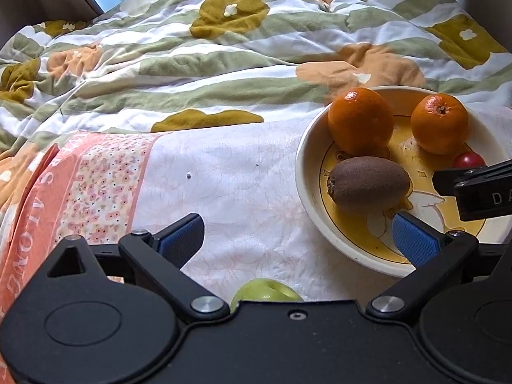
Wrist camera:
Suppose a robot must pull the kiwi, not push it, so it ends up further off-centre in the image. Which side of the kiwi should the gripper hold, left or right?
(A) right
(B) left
A
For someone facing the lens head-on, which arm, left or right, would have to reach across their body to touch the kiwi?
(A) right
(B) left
A
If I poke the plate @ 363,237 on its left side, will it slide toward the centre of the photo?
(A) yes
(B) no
B
